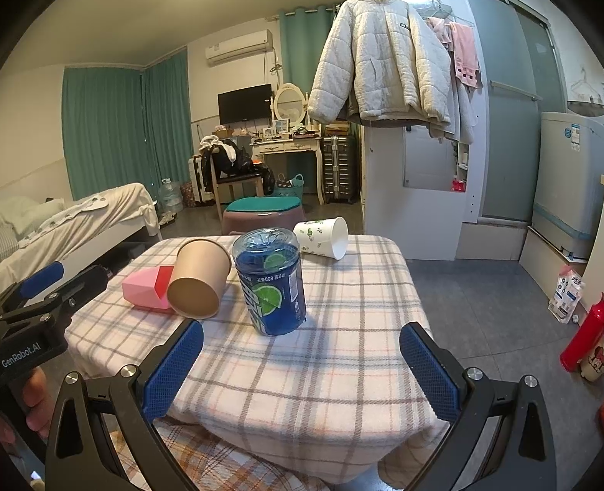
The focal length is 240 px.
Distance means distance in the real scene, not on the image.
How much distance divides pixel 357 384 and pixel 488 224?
1518mm

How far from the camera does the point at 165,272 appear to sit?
295 millimetres

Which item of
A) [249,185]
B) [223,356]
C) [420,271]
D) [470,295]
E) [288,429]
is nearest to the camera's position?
[288,429]

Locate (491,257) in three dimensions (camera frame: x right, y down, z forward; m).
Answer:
(1.296, 0.068, 1.236)

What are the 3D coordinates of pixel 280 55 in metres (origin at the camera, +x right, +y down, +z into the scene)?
(-0.266, -2.318, 2.184)

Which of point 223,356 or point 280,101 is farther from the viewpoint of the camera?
point 280,101

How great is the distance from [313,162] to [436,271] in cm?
179.9

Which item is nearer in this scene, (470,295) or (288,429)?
(288,429)

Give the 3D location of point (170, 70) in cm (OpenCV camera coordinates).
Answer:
(-201.7, -272.1, 247.8)

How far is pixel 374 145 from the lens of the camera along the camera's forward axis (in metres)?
1.111

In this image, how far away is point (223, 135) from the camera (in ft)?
8.061

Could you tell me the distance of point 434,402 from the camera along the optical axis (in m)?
0.063

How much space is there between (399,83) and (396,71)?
63 millimetres

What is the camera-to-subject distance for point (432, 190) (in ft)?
3.746

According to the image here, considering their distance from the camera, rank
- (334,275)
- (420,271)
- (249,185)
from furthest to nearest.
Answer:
(249,185)
(420,271)
(334,275)

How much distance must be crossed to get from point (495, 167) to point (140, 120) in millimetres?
4393

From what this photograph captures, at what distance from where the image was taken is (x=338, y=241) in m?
0.401

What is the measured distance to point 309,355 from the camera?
23.0 centimetres

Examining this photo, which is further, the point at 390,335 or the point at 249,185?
the point at 249,185

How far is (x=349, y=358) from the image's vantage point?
22.3 cm

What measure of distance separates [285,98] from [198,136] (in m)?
1.367

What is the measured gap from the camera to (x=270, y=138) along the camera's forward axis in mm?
2382

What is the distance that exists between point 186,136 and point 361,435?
3.738m
